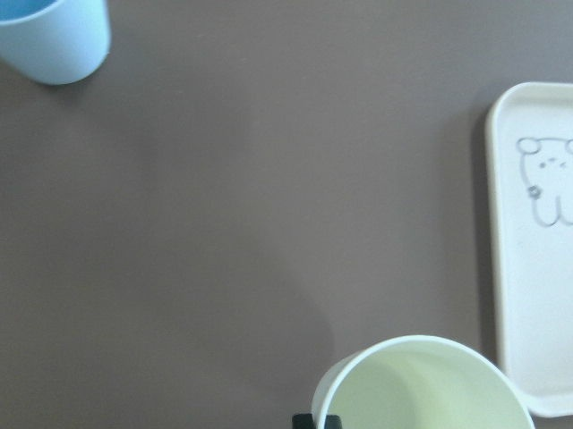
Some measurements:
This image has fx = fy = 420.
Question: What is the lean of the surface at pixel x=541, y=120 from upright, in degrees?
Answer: 90°

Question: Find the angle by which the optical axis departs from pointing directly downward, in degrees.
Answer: 12°

